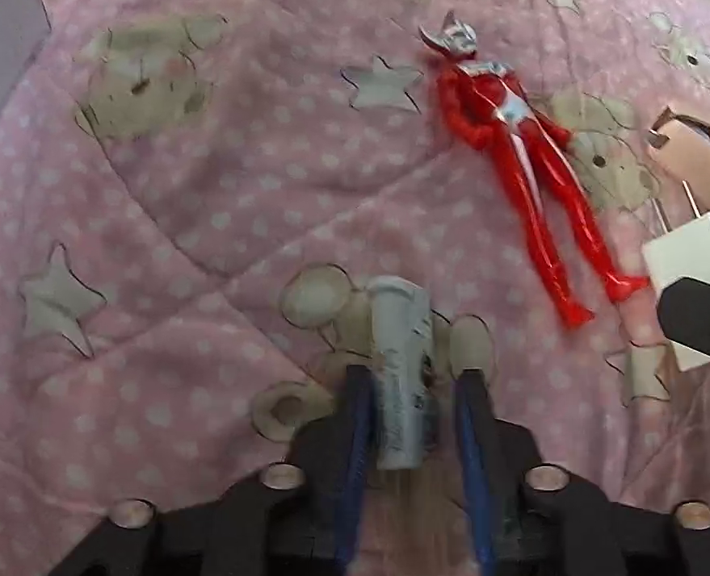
Between point <695, 8> and point <432, 294>, what's the distance (mm)? Reply in plain English.
=> Best guess: 296 mm.
I'd like the distance from the camera to point <384, 427>. [mm] Reply in plain English.
=> I'd estimate 115 mm.
What's the distance to point <364, 360> from the camera position (mm)? Reply in plain English.
=> It's roughly 129 mm from the lens.
checking depth order, point <559, 213> or point <41, 444> nearer the camera? Reply in plain English.
=> point <41, 444>
What's the distance from my viewpoint to point <432, 294> (mm)? Reply in plain English.
=> About 138 mm.
Which is the far one, point <502, 308> or point <695, 8>? Reply in plain English.
=> Probably point <695, 8>.
